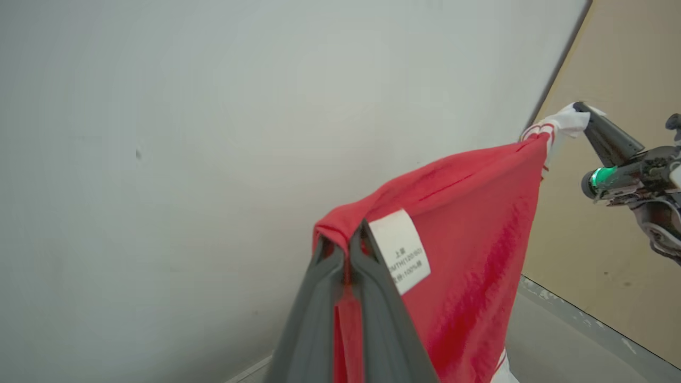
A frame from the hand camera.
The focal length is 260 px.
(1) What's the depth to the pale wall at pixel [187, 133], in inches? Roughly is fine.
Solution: 10
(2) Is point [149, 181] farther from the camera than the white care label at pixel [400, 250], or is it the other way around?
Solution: point [149, 181]
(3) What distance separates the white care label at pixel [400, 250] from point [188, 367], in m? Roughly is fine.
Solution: 0.45
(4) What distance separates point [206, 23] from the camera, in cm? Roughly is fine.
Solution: 22
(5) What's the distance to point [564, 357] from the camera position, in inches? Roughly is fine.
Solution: 19
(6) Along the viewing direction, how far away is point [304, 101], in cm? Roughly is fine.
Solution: 31
